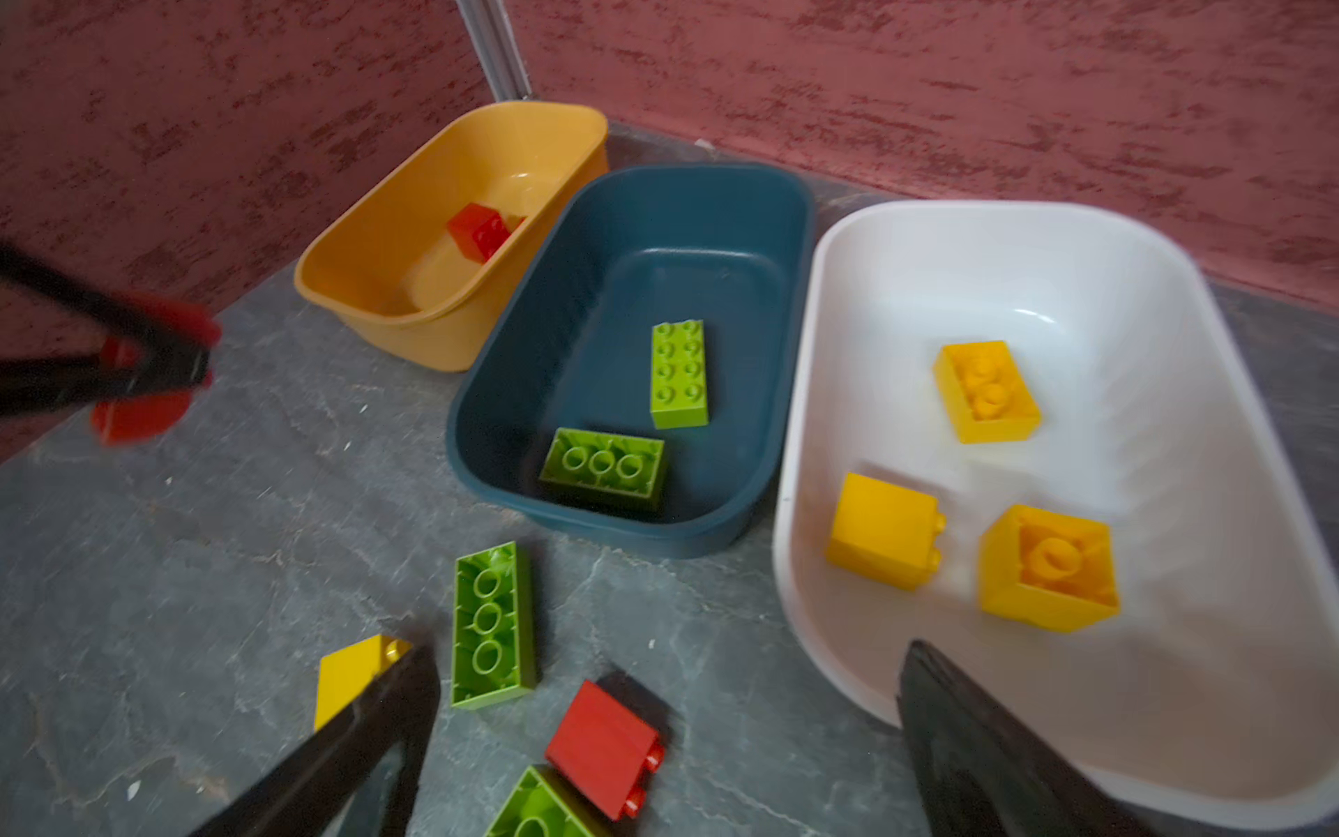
Set the gripper width for the long green lego at (x=676, y=338): how wide is it? 3.2 centimetres
Could you tell me how far apart the long green lego at (x=676, y=338) and the dark teal plastic tub at (x=671, y=242) really are? 10.1 centimetres
What does the long green lego at (x=676, y=338) measure lengthwise? 6.6 centimetres
Of the long green lego at (x=676, y=338) and the white tub at (x=1188, y=699), which one is farther from the camera? the long green lego
